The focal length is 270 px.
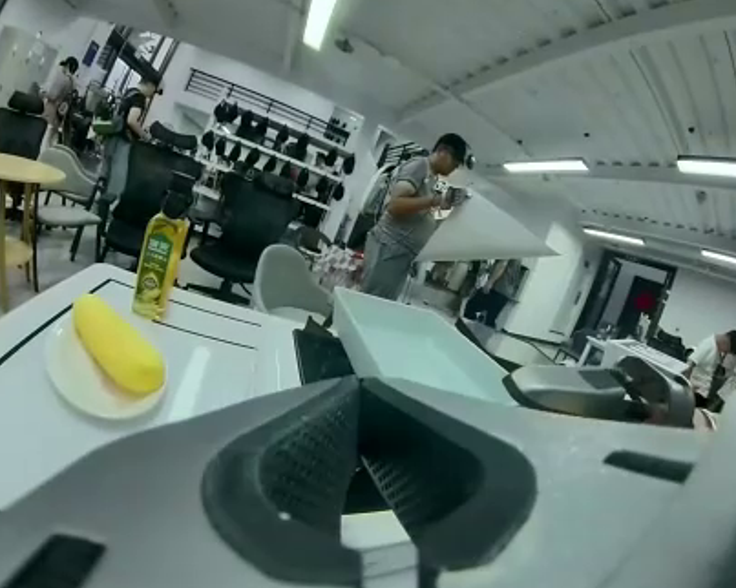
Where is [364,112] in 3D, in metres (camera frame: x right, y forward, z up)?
(-0.027, 3.408, 2.590)

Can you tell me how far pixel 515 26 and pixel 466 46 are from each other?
0.531 m

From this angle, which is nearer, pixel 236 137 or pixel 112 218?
pixel 112 218

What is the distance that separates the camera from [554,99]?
1.934 meters

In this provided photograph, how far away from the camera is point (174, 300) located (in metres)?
0.361

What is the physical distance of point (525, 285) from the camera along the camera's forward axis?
13.691ft

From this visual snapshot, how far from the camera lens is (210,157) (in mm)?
2646

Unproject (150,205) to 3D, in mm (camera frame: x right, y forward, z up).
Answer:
(-1365, 1377, 510)

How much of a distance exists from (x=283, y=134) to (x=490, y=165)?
317.9cm

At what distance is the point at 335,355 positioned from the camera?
0.281 metres

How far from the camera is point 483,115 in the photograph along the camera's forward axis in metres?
2.626

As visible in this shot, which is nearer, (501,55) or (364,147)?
(501,55)

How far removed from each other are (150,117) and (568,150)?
8076mm

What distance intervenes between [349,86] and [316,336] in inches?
162.70

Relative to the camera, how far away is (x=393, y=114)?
349.2 centimetres

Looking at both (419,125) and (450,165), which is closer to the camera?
(450,165)

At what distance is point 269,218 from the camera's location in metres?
1.801

